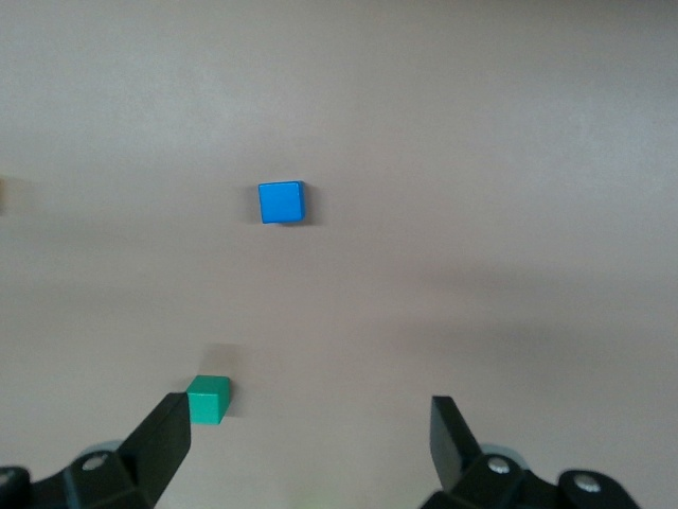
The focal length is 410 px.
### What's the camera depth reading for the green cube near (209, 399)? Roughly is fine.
The z-distance from the camera to the green cube near (209, 399) is 568 mm.

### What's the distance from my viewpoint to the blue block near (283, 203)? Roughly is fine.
In camera coordinates, the blue block near (283, 203) has a depth of 507 mm.

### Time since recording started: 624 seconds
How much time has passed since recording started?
624 seconds have passed since recording started.

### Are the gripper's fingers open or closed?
The gripper is open, with its two fingers spread wide apart.

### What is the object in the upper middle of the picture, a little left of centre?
A blue cube

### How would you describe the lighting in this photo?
The lighting is soft and somewhat dim, with faint shadows on the surface.

